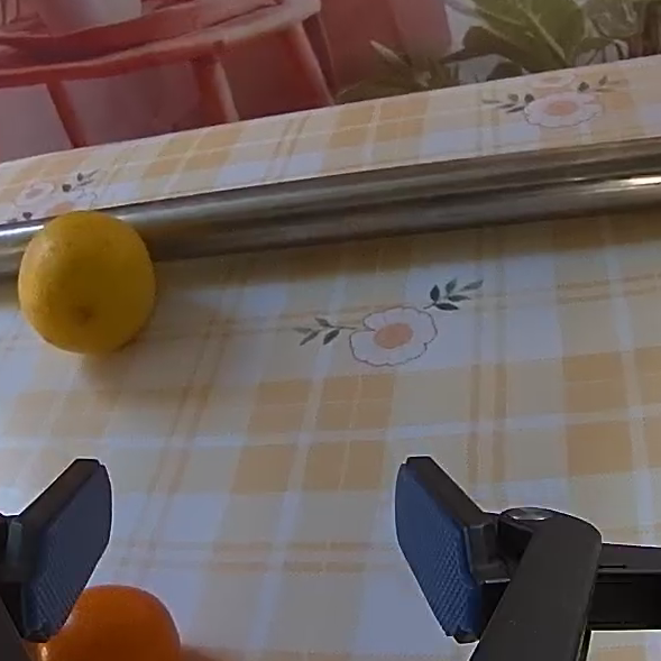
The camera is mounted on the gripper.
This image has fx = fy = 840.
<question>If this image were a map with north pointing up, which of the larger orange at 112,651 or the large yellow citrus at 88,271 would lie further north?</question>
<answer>the large yellow citrus</answer>
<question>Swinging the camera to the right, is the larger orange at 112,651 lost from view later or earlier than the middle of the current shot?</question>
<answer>earlier</answer>
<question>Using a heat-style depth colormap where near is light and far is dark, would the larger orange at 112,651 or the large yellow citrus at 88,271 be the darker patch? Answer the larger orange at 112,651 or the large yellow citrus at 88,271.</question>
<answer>the large yellow citrus</answer>
